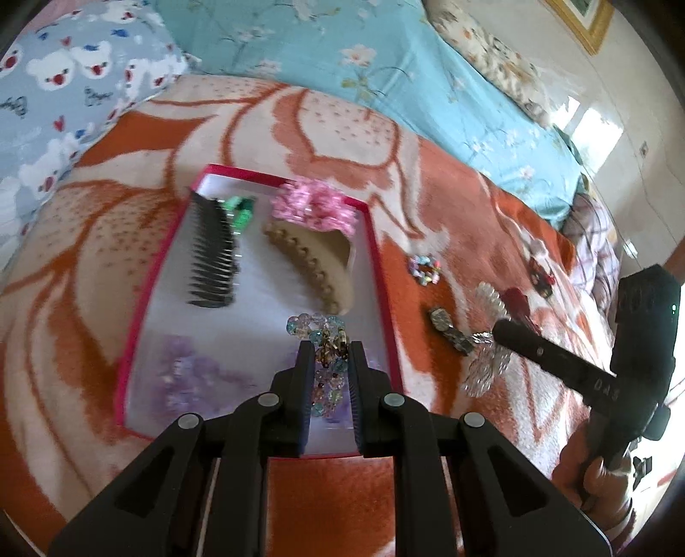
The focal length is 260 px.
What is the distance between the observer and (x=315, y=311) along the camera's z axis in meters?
0.24

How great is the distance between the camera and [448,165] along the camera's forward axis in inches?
19.99

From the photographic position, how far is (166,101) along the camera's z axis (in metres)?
0.33

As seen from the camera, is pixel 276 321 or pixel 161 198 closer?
pixel 276 321

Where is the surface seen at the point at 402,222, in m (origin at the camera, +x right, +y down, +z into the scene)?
(0.118, -0.094, 0.410)

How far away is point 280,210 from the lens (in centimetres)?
27.2

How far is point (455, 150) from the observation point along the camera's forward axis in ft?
1.75

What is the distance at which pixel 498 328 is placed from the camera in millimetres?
154

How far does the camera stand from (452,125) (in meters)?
0.49

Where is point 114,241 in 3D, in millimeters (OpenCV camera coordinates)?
(-213, -38, 196)

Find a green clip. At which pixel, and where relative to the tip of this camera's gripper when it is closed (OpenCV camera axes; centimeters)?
(241,210), offset (-9.5, -10.9, 13.6)

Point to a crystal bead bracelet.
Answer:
[326,339]

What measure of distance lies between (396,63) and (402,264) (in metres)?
0.41

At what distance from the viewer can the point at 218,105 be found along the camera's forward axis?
0.35 metres

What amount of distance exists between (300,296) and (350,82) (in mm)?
450

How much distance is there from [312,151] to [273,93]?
0.16 meters

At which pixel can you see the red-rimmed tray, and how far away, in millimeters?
(361, 285), 278 millimeters

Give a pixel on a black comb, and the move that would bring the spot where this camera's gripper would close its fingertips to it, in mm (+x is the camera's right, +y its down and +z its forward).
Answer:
[213, 259], offset (-98, -52, 77)

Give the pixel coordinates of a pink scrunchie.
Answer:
[315, 208]

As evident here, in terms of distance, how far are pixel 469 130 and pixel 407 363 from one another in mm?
570

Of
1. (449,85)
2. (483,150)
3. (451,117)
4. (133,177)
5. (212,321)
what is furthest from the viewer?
(483,150)

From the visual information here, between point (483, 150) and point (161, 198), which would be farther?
point (483, 150)
